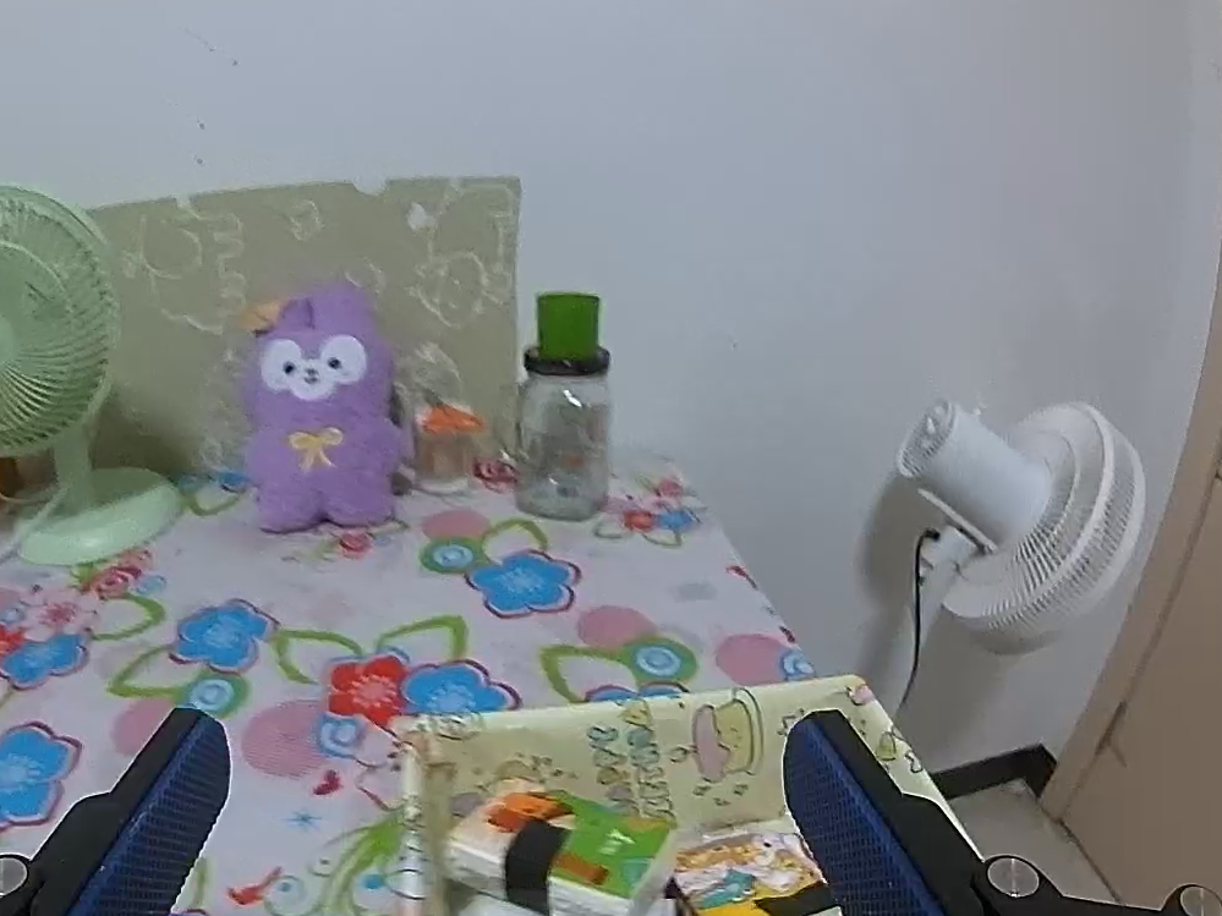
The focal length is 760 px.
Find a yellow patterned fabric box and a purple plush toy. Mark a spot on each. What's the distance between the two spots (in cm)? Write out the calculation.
Yellow patterned fabric box: at (696, 758), depth: about 29.9 cm
Purple plush toy: at (323, 450), depth: about 61.0 cm
Offset in the image plane: about 27.7 cm
Depth offset = 61.0 - 29.9 = 31.1 cm
Distance = sqrt(offset in the image plane^2 + depth offset^2) = sqrt(27.7^2 + 31.1^2) = 41.6 cm
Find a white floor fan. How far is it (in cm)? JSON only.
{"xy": [1044, 505], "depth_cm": 62.7}
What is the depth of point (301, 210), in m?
0.65
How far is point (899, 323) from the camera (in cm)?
74.6
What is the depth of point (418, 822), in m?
0.24
